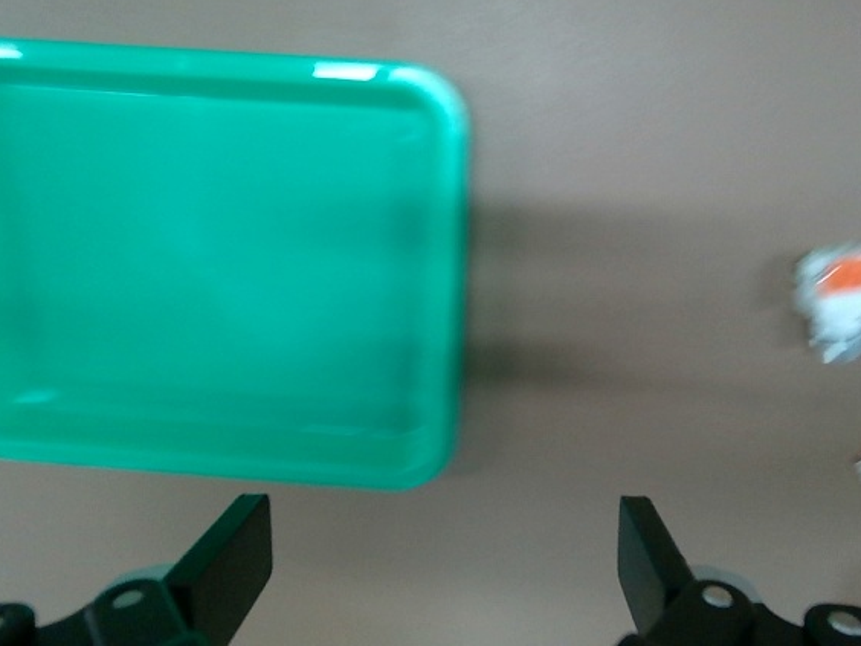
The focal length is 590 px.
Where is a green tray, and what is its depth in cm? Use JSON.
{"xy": [229, 229], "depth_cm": 37.4}
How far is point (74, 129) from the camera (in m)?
0.36
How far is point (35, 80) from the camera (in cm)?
34.4
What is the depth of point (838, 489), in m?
0.41
